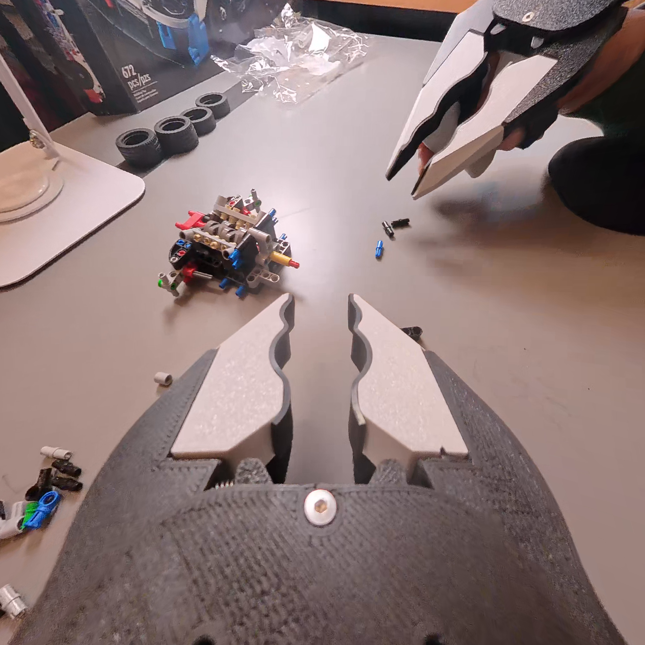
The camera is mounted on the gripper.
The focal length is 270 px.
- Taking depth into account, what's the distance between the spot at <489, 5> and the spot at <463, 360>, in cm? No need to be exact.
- Approximately 24 cm.
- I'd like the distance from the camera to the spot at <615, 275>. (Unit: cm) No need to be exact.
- Estimated at 21 cm.
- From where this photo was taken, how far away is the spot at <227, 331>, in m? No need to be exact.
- 0.20 m.
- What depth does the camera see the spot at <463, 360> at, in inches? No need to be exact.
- Roughly 7 in.
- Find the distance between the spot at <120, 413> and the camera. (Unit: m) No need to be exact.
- Looks like 0.17 m.
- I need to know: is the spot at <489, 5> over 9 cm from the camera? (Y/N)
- Y
